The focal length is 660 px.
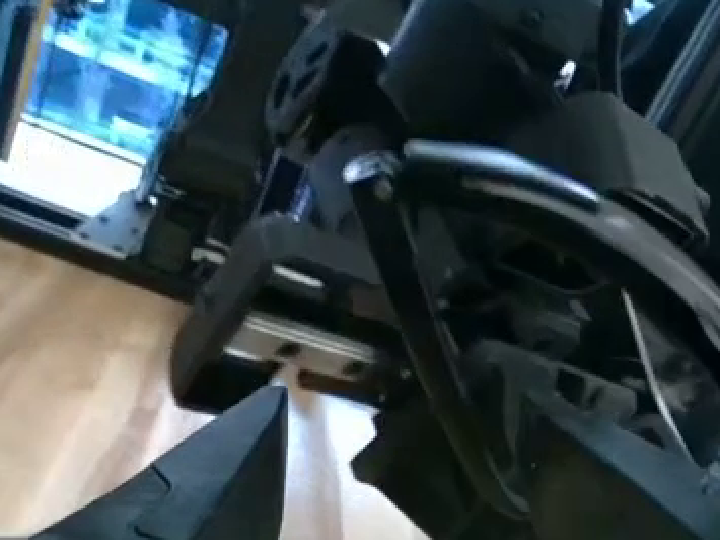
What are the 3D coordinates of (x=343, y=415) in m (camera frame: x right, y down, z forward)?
(-0.014, 0.119, 0.535)

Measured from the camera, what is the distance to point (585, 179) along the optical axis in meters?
0.177

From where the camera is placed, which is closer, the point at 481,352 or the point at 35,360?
the point at 481,352

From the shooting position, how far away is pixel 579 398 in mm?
186

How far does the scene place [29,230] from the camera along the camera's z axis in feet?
1.881

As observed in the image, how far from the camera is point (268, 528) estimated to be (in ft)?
0.286

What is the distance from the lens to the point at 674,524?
0.063 meters

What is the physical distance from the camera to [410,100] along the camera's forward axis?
0.228 m

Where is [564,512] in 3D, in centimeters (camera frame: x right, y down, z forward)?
(2.7, 3.2, 8.6)

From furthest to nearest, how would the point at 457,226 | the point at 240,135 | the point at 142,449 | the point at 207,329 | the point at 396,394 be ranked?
the point at 240,135 > the point at 142,449 > the point at 457,226 > the point at 396,394 > the point at 207,329

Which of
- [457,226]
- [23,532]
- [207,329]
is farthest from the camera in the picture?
[23,532]

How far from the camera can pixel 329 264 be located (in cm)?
15.1

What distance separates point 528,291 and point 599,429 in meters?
0.122

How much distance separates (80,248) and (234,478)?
0.566 meters

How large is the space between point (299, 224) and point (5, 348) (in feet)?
1.190

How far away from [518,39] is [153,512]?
0.193 metres

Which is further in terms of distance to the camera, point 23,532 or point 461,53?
point 23,532

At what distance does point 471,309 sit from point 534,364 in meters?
0.024

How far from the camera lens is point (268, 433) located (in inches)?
3.29

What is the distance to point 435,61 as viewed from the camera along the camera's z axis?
0.220 metres

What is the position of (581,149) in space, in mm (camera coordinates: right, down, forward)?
(60, -33, 184)

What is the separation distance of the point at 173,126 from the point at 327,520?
342mm

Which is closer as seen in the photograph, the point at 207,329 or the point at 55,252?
the point at 207,329
